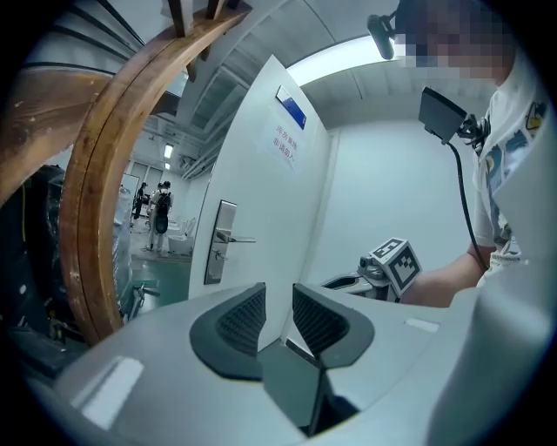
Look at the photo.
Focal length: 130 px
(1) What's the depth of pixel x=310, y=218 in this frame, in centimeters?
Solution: It's 94.9 centimeters away.
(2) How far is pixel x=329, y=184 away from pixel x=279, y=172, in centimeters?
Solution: About 54.7 centimeters.
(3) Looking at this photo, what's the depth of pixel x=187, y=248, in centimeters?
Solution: Somewhere near 285.8 centimeters.
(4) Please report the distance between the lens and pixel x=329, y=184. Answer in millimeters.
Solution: I'd say 994 millimeters.
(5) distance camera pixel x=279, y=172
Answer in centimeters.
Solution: Around 62.7 centimeters.
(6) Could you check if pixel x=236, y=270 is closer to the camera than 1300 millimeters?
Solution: yes
